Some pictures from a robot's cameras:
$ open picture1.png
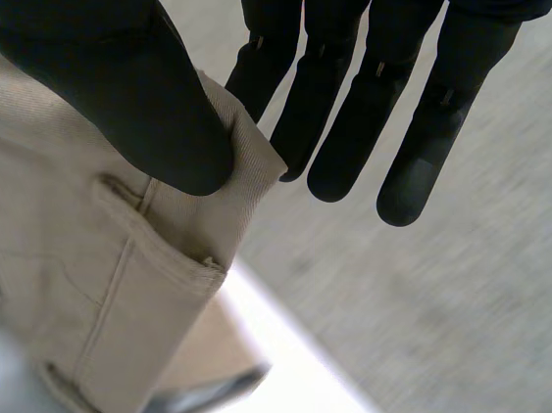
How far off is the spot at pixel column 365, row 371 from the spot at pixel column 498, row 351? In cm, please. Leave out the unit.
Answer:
18.6
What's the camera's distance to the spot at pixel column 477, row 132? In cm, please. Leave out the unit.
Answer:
53.6
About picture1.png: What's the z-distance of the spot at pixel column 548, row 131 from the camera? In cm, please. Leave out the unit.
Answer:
51.2
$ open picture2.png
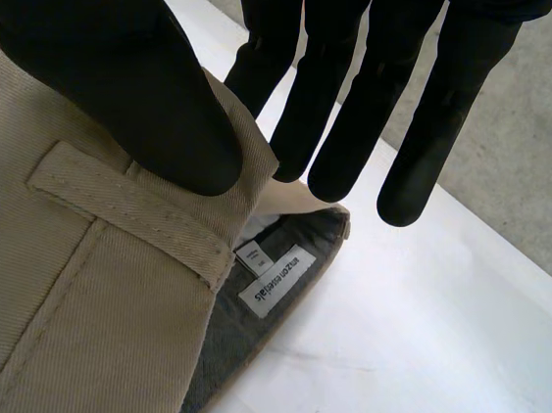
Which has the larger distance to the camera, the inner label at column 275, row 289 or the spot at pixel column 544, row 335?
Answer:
spot at pixel column 544, row 335
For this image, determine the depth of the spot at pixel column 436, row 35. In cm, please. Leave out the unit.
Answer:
55.8
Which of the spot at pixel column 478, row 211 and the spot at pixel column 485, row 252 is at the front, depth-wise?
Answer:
spot at pixel column 485, row 252
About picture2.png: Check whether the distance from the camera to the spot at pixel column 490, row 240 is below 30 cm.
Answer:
no
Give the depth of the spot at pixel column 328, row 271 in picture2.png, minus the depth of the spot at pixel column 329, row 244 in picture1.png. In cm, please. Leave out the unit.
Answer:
-31.7
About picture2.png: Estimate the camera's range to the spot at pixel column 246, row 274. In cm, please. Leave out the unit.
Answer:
22.2
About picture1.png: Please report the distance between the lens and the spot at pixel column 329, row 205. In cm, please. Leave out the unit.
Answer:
58.6
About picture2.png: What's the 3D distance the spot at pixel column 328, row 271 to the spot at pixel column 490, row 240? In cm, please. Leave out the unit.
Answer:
38.4
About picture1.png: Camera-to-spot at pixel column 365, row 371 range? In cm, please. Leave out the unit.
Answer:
56.8
